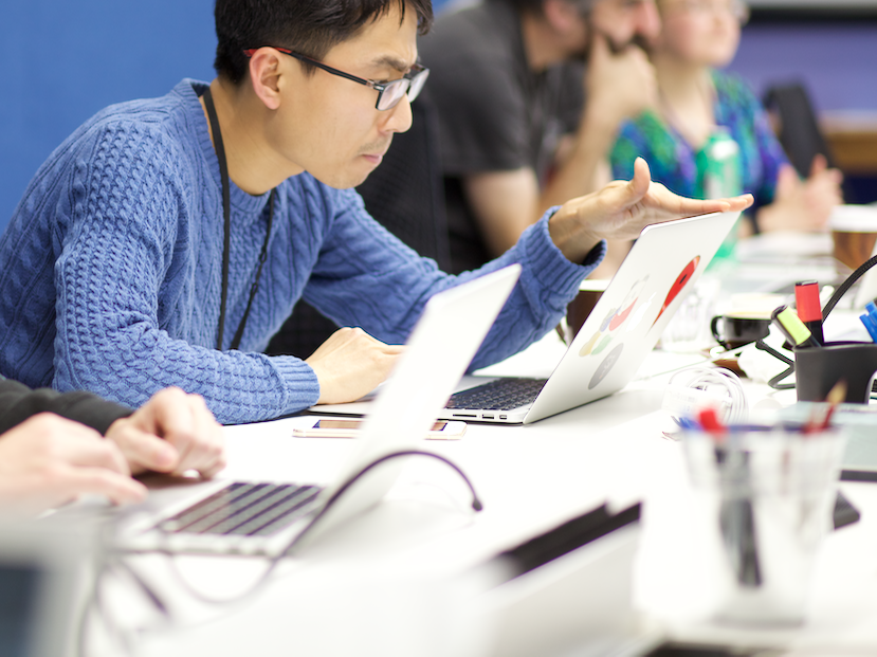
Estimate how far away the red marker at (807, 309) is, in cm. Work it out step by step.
Edge pixels: (813, 280), (818, 344)
True size parallel to the image plane ≈ 4.8 cm
Size in pixels = √((818 - 813)² + (344 - 280)²) = 64 px
Focal length ≈ 4470 px
Depth = focal length × true size / size in pixels = 4470 × 4.8 / 64 = 335.2 cm
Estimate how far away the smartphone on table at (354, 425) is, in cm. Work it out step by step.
Edge pixels: (296, 429), (465, 432)
True size parallel to the image plane ≈ 12.5 cm
Size in pixels = √((465 - 296)² + (432 - 429)²) = 169 px
Depth = focal length × true size / size in pixels = 4470 × 12.5 / 169 = 330.6 cm
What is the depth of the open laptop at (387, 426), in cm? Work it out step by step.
Edge pixels: (130, 550), (518, 265)
True size parallel to the image plane ≈ 31.7 cm
Size in pixels = √((518 - 130)² + (550 - 265)²) = 481 px
Depth = focal length × true size / size in pixels = 4470 × 31.7 / 481 = 294.6 cm
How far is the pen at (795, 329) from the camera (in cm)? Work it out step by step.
Edge pixels: (778, 306), (809, 346)
True size parallel to the image plane ≈ 3.7 cm
Size in pixels = √((809 - 778)² + (346 - 306)²) = 51 px
Depth = focal length × true size / size in pixels = 4470 × 3.7 / 51 = 324.3 cm
